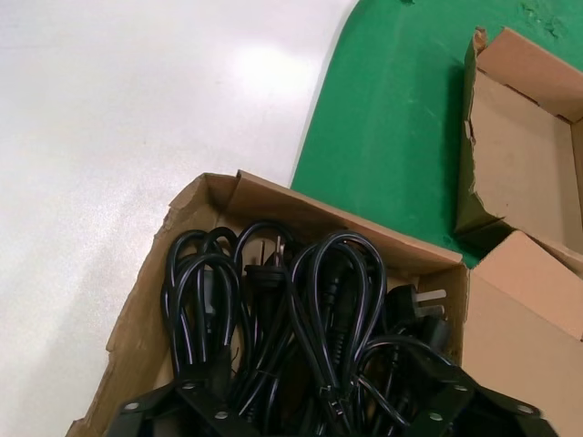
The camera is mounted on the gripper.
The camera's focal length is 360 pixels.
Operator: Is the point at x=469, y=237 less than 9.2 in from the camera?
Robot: No.
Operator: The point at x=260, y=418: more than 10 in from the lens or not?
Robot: No.
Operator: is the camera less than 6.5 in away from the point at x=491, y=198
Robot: No.
